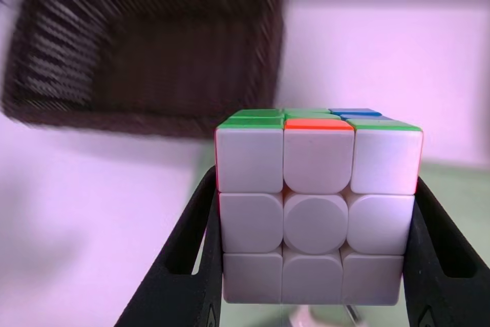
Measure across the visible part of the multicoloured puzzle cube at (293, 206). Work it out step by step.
Physical span: about 5.9 cm
Opposite edges: (219, 206), (412, 206)
Span in pixels = 412 - 219 = 193 px
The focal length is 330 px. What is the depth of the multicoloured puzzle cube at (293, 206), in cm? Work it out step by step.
Depth = focal length * physical span / span in pixels = 330 * 5.9 / 193 = 10.1 cm
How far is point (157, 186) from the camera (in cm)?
38.2
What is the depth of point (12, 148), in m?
0.46
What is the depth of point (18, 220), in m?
0.43
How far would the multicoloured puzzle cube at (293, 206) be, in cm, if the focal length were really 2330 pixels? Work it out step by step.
Depth = focal length * physical span / span in pixels = 2330 * 5.9 / 193 = 71.2 cm
